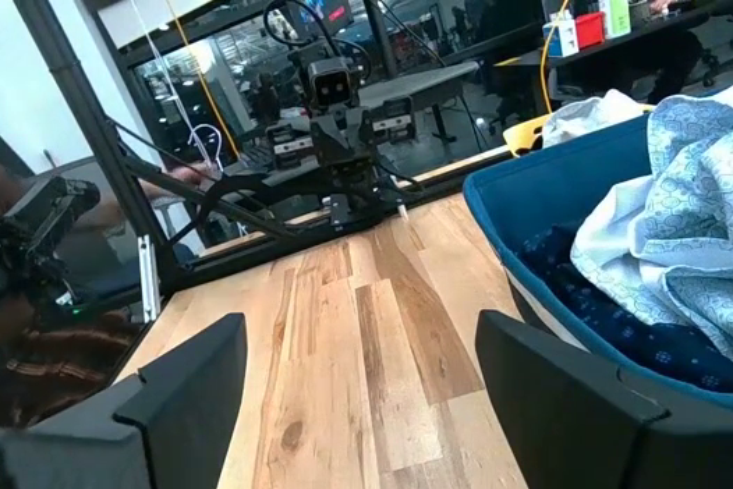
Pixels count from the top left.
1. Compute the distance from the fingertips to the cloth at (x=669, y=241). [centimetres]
It's 19.9 centimetres.
